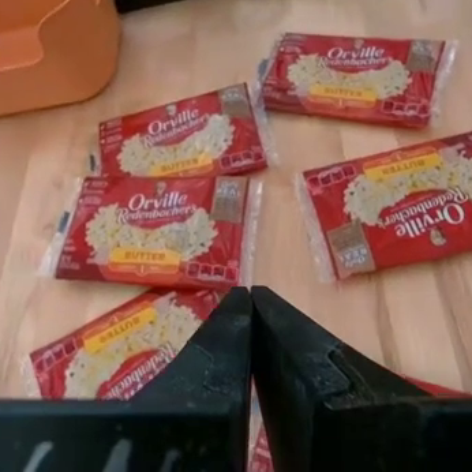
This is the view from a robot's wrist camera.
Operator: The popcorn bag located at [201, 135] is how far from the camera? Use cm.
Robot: 42.7 cm.
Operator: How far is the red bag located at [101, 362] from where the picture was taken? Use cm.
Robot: The red bag located at [101, 362] sits about 34.3 cm away.
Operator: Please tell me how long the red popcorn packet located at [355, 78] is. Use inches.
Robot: My estimate is 6.7 in.
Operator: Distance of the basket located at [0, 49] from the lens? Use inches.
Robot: It's 23.1 in away.
